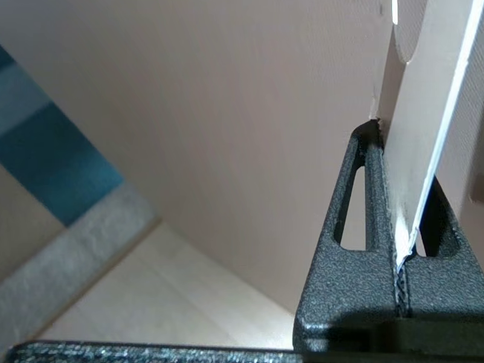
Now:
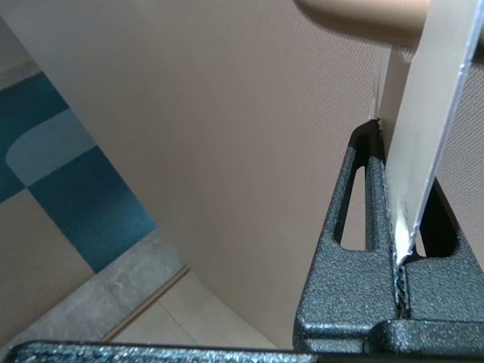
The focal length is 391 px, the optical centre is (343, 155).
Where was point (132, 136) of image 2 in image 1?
[82, 84]
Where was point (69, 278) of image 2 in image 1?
[39, 233]
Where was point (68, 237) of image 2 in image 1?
[34, 194]
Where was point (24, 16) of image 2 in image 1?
out of view
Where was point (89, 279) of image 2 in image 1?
[60, 234]
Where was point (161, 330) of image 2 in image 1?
[137, 279]
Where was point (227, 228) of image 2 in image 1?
[187, 173]
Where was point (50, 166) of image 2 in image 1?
[6, 123]
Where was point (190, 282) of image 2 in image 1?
[163, 232]
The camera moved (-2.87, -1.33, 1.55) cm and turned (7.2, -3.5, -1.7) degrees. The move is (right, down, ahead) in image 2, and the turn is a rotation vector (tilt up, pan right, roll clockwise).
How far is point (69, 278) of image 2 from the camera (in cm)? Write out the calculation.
In image 1: (39, 233)
Lens distortion: small
Corrected for the turn = (39, 233) rotated by (-7.2, 3.5, 1.7) degrees = (64, 272)
Disparity in y = 272 − 278 = -6 px, too small to triangulate
Estimated depth ≈ 125.1 cm
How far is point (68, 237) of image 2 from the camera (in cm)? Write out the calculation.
In image 1: (34, 194)
Lens distortion: small
Corrected for the turn = (34, 194) rotated by (-7.2, 3.5, 1.7) degrees = (64, 233)
Disparity in x = 64 − 68 = -4 px, too small to triangulate
Estimated depth ≈ 139.2 cm
